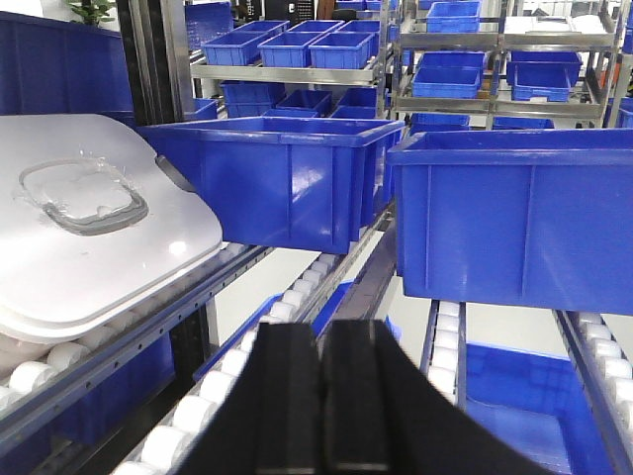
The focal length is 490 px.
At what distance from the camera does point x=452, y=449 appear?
70 mm.
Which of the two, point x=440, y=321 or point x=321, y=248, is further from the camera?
Point x=321, y=248.
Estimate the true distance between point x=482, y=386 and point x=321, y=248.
705 mm.
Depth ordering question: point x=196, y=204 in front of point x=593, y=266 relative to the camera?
No.
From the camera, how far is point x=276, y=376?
94 mm.
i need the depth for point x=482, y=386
1174 mm.
